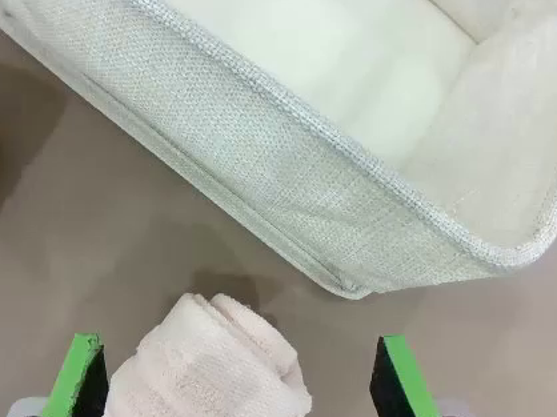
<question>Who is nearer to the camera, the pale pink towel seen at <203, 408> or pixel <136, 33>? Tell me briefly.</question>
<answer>Looks like pixel <136, 33>.</answer>
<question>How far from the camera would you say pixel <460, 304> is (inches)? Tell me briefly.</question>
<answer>About 10.9 inches from the camera.</answer>
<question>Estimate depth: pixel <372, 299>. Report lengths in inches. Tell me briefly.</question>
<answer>Looks like 10.4 inches.</answer>
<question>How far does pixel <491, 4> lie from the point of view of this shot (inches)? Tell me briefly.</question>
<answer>About 10.8 inches.</answer>
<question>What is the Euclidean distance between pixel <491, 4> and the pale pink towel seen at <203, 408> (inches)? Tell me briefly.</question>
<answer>11.3 inches</answer>
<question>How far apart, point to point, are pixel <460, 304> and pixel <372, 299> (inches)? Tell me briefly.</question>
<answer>That's roughly 2.4 inches.</answer>
